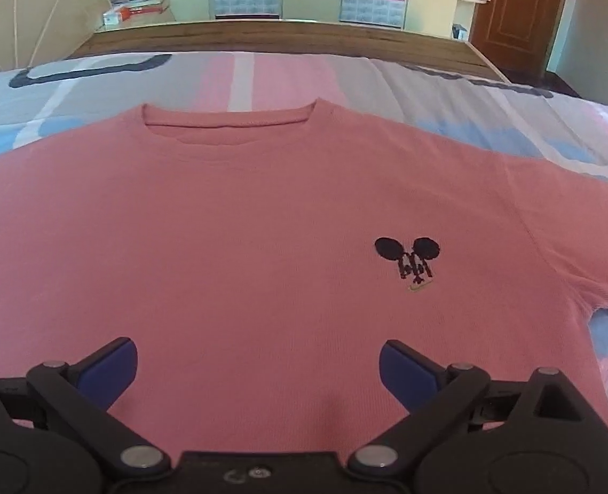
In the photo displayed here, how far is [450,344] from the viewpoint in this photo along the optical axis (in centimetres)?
20.5

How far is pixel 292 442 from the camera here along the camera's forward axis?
0.542ft

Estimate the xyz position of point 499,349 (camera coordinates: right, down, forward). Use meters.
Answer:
(0.114, 0.058, 0.204)

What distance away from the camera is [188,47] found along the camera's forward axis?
1416 millimetres

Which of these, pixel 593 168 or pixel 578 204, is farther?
pixel 593 168

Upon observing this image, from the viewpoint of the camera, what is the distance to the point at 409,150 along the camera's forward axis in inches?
12.92

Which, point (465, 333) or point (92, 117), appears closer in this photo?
point (465, 333)

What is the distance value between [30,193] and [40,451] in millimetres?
286

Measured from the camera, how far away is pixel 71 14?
52.78 inches

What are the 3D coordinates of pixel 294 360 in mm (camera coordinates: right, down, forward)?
(-4, 57, 194)

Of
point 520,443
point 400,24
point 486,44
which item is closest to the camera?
point 520,443

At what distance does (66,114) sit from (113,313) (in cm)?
28.1

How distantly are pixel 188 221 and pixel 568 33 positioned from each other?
352.7 centimetres

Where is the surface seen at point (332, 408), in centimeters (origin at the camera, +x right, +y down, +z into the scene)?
(1.5, 7.6, 17.8)

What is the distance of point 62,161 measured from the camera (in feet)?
0.96

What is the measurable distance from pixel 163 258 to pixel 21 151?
220 mm

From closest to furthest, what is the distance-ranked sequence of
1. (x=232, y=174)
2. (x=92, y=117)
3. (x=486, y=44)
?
(x=232, y=174)
(x=92, y=117)
(x=486, y=44)

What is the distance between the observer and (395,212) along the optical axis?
10.79 inches

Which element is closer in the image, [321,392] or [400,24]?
[321,392]

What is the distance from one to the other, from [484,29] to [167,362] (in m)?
3.20

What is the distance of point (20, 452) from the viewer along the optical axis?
5.0 centimetres

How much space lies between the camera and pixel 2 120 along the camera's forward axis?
34.9cm

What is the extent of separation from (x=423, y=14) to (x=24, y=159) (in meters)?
2.43
